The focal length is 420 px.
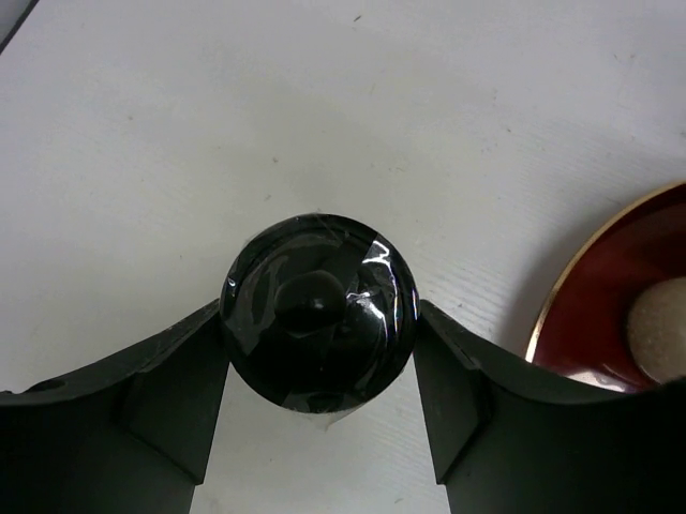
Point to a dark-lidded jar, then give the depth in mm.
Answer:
(318, 321), 108 mm

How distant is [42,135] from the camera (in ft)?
0.863

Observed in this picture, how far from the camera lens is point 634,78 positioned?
0.870 feet

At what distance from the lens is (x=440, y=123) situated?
26.1cm

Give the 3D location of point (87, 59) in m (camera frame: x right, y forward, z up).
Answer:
(-0.163, 0.272, 0.134)

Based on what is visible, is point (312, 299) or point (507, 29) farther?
point (507, 29)

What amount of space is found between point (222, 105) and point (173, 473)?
22.9 cm

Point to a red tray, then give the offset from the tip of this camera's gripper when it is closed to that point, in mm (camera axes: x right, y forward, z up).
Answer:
(627, 257), offset (175, 91, 20)

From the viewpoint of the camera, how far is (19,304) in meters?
0.243

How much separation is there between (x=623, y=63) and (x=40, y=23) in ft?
1.266

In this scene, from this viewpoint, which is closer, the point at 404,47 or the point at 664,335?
the point at 664,335

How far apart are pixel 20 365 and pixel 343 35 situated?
28.1 cm

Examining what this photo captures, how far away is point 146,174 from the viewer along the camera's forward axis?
0.844 feet

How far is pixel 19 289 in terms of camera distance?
245mm

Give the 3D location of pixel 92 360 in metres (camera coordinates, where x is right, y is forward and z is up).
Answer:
(-0.139, 0.237, -0.056)

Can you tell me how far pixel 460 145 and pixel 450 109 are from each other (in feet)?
0.081

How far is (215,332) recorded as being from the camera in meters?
0.126

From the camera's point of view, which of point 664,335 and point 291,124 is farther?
point 291,124

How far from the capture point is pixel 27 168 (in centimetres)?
25.9
